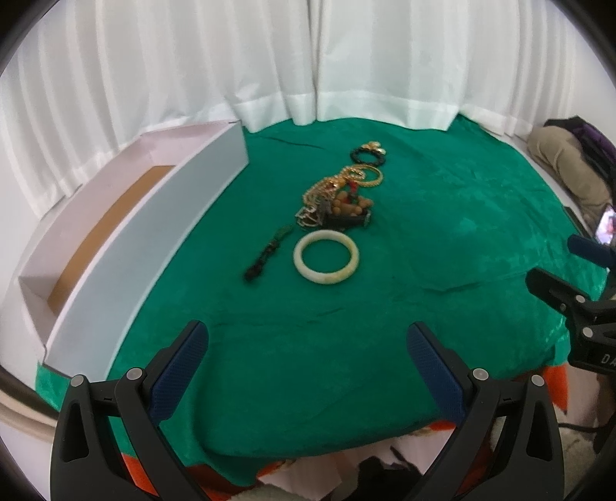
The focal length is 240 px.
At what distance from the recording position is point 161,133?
41.0cm

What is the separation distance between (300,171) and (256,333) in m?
0.301

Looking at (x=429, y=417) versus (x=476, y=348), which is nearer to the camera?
(x=429, y=417)

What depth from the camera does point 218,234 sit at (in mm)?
323

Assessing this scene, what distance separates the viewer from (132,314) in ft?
0.787

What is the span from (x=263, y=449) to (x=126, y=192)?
54.4 centimetres

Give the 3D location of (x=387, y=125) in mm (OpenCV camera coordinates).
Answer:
(228, -360, 556)

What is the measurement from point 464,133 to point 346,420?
2.638 feet

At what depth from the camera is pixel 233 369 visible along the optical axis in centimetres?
20.5

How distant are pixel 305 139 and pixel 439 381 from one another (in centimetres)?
54.0

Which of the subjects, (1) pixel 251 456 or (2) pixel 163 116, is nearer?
(1) pixel 251 456

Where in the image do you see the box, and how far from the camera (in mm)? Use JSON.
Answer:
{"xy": [154, 227], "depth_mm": 260}

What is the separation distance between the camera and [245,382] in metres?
0.197

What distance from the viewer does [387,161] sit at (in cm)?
43.1

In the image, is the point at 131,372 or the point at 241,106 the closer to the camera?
the point at 131,372

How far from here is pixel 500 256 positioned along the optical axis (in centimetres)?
27.2

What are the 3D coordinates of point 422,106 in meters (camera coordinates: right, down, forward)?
(0.326, -0.413, 0.504)

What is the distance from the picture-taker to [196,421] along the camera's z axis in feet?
0.552
